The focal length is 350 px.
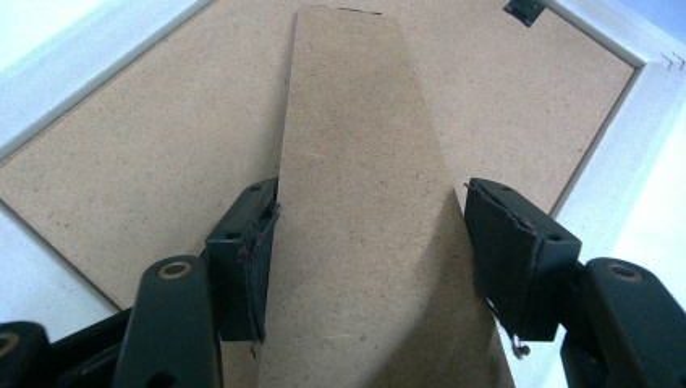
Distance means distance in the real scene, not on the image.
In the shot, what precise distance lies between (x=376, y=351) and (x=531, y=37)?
0.524ft

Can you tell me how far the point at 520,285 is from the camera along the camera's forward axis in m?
0.067

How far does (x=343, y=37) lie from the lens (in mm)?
121

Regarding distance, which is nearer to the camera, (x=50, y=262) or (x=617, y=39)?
(x=50, y=262)

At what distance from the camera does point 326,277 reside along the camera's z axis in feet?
0.243

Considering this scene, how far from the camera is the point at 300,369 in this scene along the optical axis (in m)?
0.064

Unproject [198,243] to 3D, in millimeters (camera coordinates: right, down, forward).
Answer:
(-47, 16, 114)

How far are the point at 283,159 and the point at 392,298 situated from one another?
0.043 metres

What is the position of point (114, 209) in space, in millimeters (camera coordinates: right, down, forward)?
(-82, 5, 125)

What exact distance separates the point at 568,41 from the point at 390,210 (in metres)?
0.141

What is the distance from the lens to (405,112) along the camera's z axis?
104mm

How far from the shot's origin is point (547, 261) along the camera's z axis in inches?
2.43

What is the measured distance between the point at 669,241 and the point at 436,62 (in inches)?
4.74

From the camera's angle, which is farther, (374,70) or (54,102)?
(54,102)

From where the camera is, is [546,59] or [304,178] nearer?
[304,178]

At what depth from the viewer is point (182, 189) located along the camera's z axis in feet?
0.400

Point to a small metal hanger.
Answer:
[523, 7]

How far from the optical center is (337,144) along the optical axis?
9.4 centimetres
